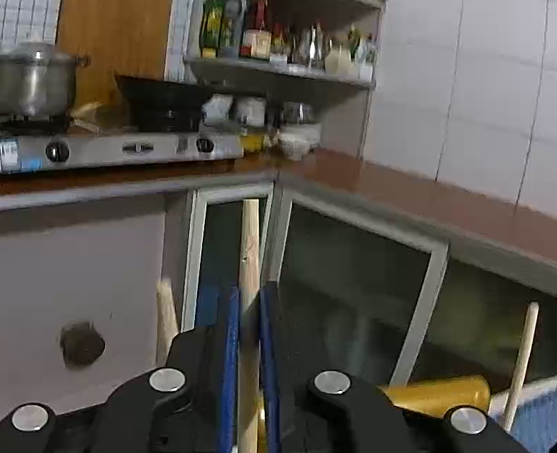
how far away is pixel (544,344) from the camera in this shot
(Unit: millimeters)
898
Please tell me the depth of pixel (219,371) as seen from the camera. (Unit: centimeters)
8.7
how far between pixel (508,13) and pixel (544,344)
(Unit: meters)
1.092
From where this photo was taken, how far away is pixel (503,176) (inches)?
55.1
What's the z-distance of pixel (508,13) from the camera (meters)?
1.262
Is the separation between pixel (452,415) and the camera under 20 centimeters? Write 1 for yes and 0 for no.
1
